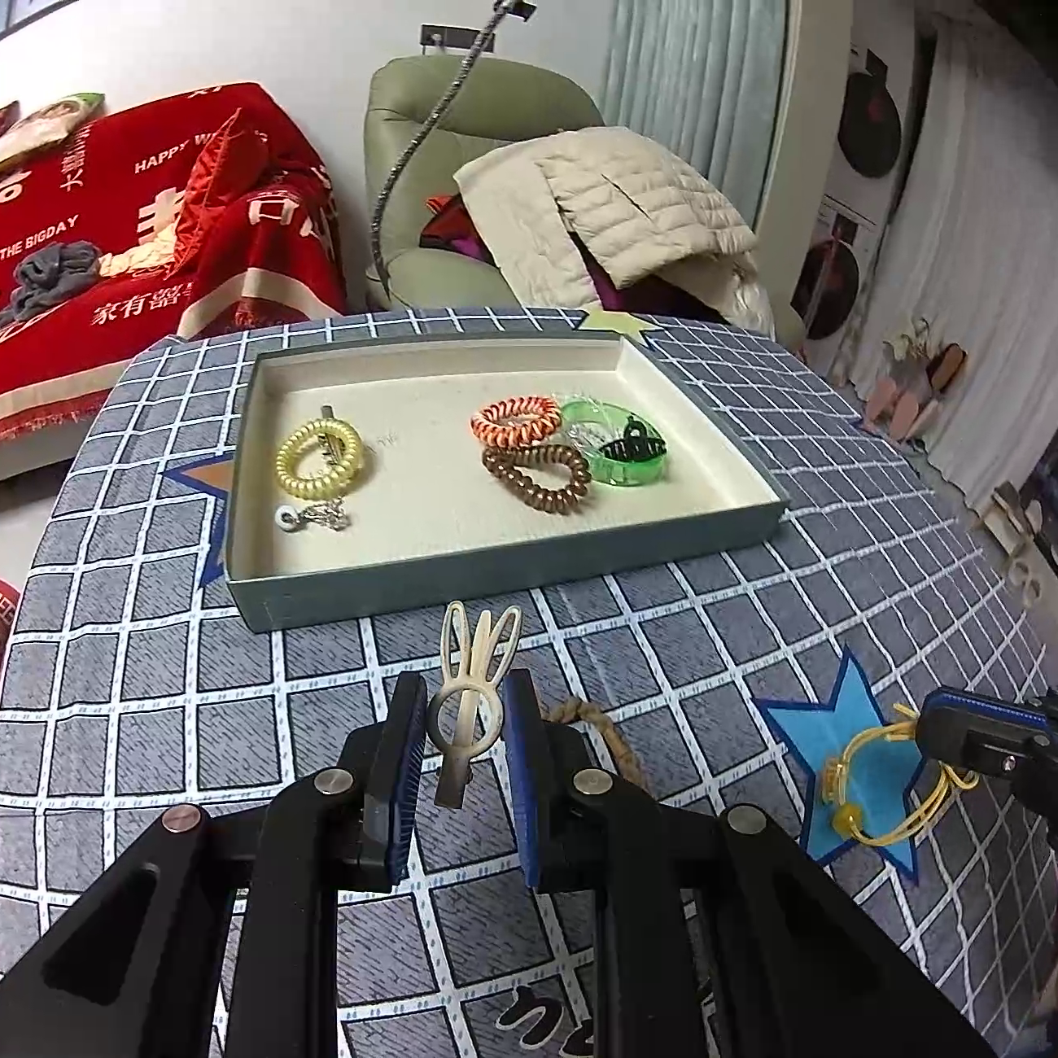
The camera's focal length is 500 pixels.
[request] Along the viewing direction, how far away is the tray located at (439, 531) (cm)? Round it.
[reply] 25
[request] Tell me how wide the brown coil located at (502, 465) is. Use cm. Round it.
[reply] 5
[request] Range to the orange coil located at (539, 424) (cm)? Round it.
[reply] 27
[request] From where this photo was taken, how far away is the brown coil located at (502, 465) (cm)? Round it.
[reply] 26
